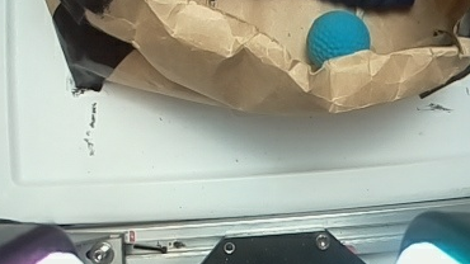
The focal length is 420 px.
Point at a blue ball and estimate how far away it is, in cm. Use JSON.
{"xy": [337, 39], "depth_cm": 27.7}
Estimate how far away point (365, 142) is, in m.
0.31
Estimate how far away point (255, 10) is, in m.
0.30
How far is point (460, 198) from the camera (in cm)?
31.3
